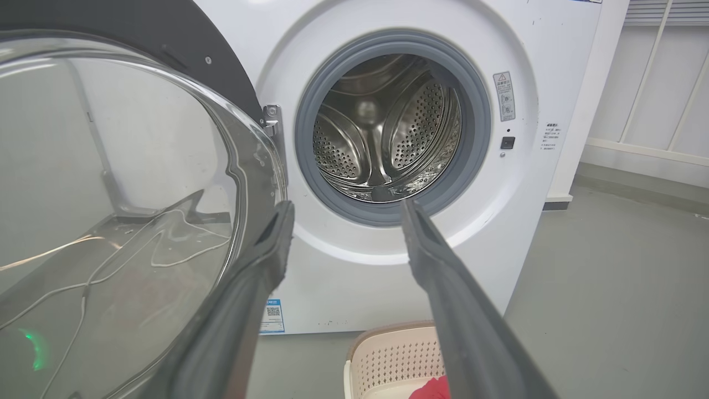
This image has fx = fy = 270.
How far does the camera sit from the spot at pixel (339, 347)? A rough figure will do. Roughly 65 cm
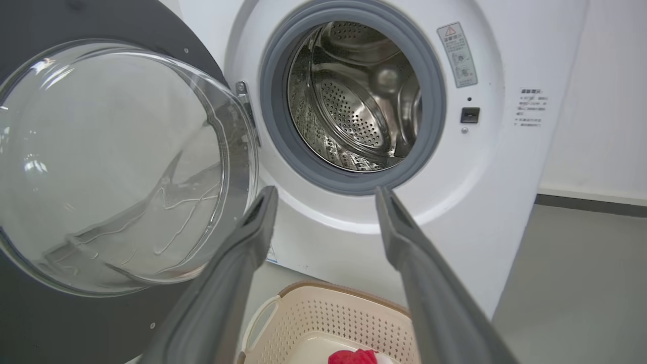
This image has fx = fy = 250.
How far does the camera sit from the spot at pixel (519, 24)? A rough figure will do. Roughly 27 cm
